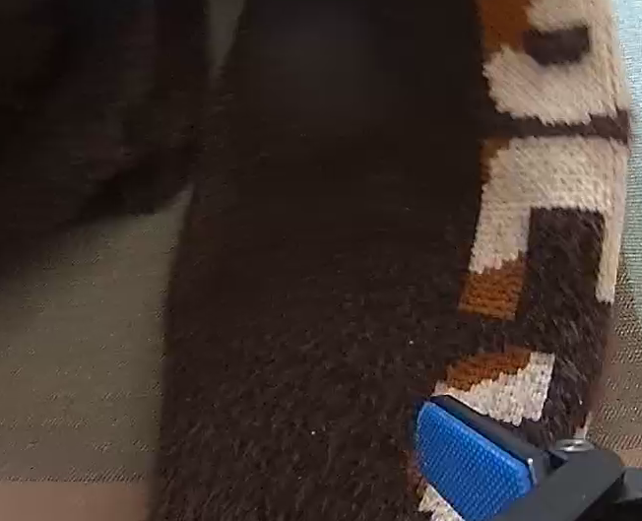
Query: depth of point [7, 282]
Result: 24.8 centimetres.
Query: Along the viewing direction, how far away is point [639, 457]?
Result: 20.1 centimetres.
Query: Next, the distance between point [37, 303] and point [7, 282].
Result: 1.7 centimetres.
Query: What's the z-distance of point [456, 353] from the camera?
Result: 21.3 centimetres.
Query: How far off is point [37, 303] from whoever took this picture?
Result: 24.4 centimetres.
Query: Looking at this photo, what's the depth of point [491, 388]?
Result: 20.7 centimetres.
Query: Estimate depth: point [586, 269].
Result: 21.4 centimetres.
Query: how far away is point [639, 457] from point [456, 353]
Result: 6.6 centimetres.
